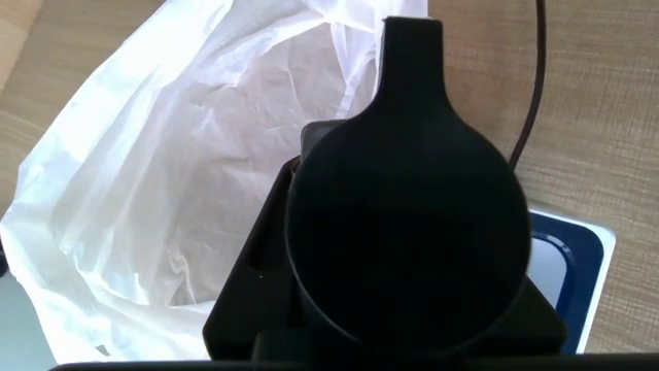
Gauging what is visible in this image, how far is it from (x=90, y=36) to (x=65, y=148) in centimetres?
19.3

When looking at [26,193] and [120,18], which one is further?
[120,18]

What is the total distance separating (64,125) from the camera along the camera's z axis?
0.739ft

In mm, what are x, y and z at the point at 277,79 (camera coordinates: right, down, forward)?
(-46, -92, 299)

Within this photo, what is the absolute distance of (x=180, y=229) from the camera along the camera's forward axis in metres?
0.303

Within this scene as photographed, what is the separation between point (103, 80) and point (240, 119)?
10.7 cm

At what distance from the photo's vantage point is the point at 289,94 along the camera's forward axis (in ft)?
0.967

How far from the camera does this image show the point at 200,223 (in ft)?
0.988

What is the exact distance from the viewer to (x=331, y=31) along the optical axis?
11.40 inches

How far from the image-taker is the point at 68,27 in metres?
0.369

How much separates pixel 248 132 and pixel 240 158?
0.079 ft

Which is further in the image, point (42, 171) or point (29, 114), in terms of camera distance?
point (29, 114)

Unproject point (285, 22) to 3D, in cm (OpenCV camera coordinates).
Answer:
(-3.8, -14.3, 29.7)

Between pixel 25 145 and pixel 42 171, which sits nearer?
pixel 42 171

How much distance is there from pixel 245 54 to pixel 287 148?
98 millimetres

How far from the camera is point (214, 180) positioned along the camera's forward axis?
301mm

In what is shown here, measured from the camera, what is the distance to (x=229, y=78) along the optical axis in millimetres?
305

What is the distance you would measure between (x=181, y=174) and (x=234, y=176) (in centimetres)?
5.0

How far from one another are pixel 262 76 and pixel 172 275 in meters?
0.194

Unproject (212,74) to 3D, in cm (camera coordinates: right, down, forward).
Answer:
(-10.5, -9.9, 30.4)

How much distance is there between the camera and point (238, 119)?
0.301 m
